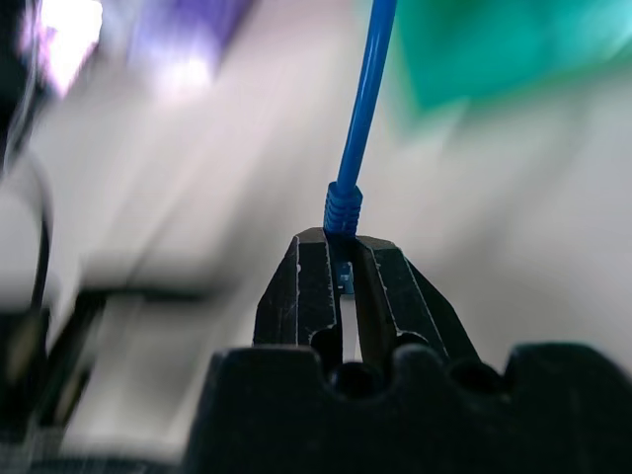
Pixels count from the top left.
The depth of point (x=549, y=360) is 5.8 cm.
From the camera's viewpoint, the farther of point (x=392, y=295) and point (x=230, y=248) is point (x=230, y=248).
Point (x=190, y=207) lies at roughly 25.1 cm from the camera.
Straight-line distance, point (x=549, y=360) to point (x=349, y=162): 5.4 cm.
